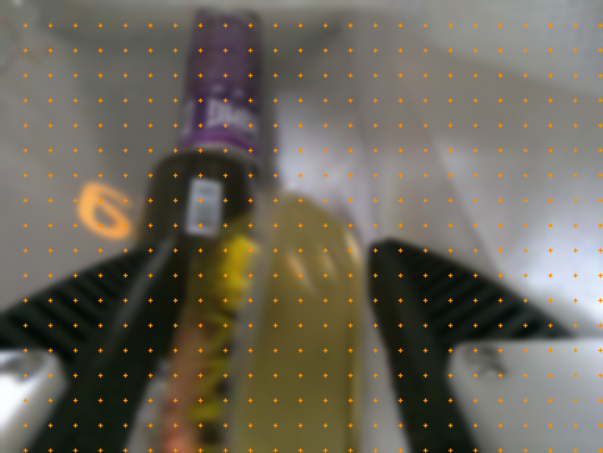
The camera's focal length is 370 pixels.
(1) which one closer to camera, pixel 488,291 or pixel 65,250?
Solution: pixel 488,291
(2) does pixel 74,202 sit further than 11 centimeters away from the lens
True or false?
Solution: true
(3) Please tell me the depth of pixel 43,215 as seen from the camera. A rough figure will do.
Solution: 23 centimeters
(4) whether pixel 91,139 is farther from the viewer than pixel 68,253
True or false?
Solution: true
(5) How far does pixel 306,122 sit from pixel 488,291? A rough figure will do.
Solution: 22 centimeters
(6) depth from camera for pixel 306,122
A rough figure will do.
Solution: 28 centimeters
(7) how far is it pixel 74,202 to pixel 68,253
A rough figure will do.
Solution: 4 centimeters
